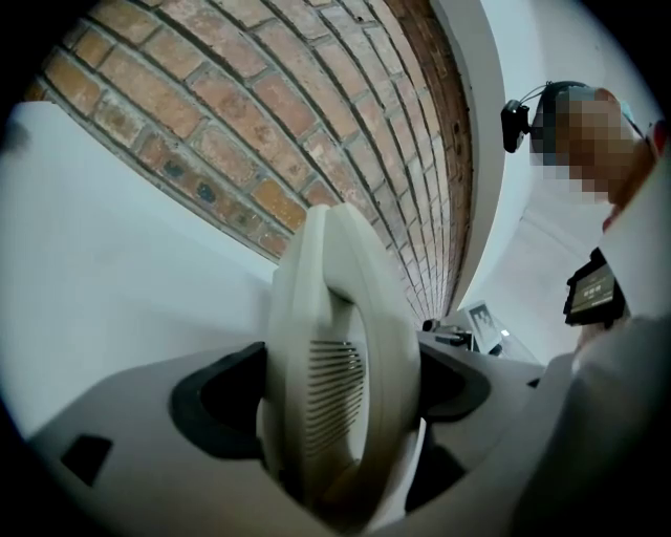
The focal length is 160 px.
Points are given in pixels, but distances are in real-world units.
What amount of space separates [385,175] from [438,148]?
0.686 ft

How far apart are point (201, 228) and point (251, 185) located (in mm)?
97

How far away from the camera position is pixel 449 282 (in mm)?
1118

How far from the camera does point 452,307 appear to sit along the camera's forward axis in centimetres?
183.6

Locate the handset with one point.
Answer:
(337, 345)

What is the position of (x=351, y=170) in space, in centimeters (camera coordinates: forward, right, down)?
(26.8, 2.8, -18.1)

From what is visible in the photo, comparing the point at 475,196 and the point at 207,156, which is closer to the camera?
the point at 207,156

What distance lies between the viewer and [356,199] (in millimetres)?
312

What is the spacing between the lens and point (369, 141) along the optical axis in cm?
24.7

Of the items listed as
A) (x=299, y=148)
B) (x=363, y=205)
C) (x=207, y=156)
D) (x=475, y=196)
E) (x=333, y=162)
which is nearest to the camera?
(x=207, y=156)

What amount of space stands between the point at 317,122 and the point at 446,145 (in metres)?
0.382

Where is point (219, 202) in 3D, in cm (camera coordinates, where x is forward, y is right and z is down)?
(19.8, -17.6, -9.7)

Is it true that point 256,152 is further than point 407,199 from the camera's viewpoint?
No

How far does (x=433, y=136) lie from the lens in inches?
11.59

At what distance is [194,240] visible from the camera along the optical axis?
16.9 centimetres

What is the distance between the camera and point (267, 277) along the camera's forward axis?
10.66 inches

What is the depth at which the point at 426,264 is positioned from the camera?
674 millimetres

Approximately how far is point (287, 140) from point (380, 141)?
0.582ft
